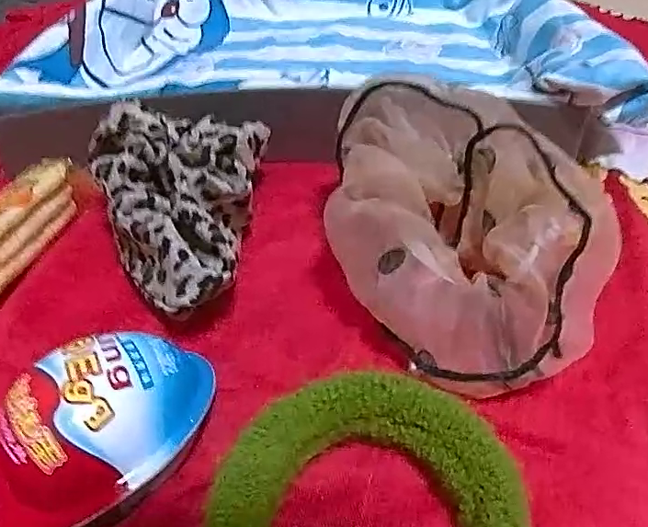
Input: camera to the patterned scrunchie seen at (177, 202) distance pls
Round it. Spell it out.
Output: seven inches
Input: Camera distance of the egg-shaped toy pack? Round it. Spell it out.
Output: five inches
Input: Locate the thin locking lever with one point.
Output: not in this picture
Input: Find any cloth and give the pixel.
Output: (347, 23)
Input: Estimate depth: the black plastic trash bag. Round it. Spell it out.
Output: not in this picture
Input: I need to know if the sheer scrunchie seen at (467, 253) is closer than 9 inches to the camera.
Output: yes
